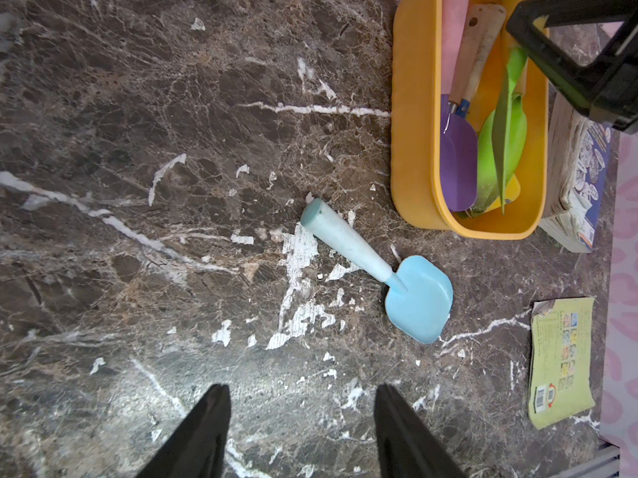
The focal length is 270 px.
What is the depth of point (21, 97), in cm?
16.1
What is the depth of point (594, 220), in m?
0.417
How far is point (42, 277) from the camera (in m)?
0.165
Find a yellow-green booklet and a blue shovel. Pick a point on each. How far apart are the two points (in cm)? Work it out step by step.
Yellow-green booklet: pixel (560, 396), depth ≈ 42.6 cm
Blue shovel: pixel (418, 303), depth ≈ 28.1 cm
Gap across the image ≈ 32.8 cm
Depth gap = 42.6 - 28.1 = 14.5 cm
Straight-line distance = √(gap across the image² + depth gap²) = √(32.8² + 14.5²) = 35.9 cm
